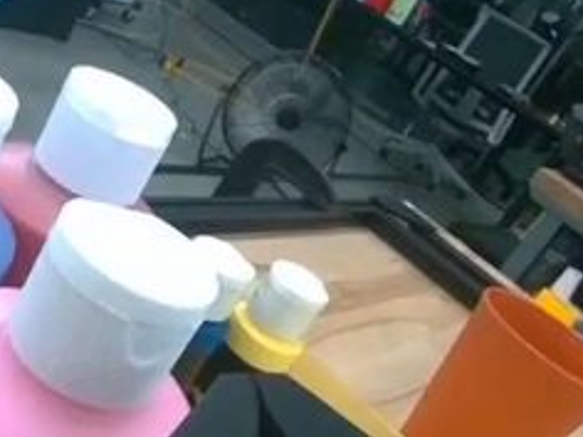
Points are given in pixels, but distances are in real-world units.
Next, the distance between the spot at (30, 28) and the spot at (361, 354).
355.7 cm
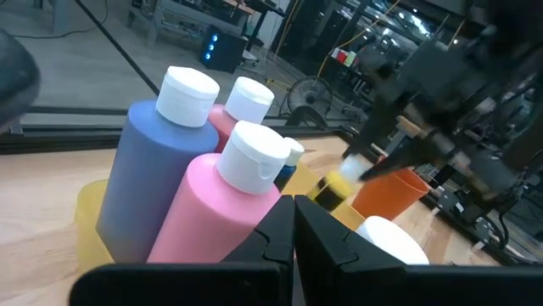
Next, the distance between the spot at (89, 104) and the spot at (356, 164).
207.2 cm
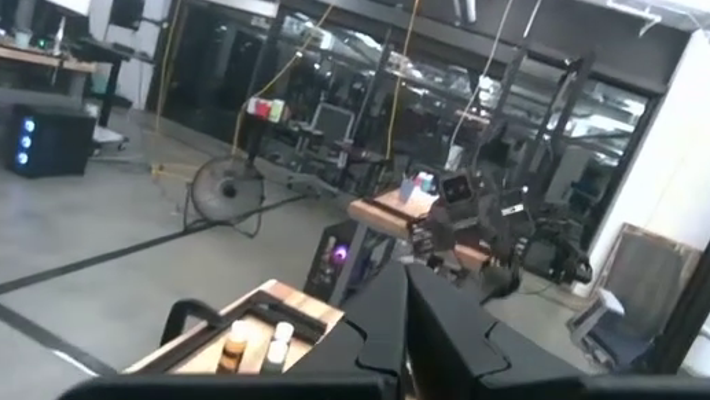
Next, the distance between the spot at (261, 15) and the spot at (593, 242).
422.6 cm
